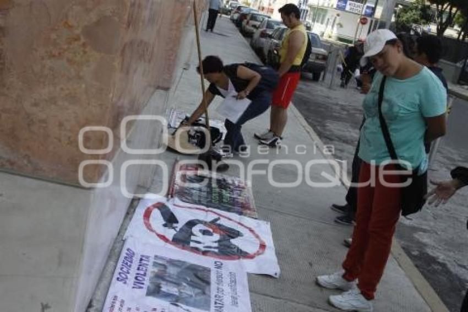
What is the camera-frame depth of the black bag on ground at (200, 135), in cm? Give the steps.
Opposite edges: (188, 135), (223, 135)
True span parallel to the image plane ~ 36.5 cm
Span in pixels = 223 - 188 = 35 px
Focal length ~ 550 px
Depth = focal length * true span / span in pixels = 550 * 36.5 / 35 = 573.6 cm
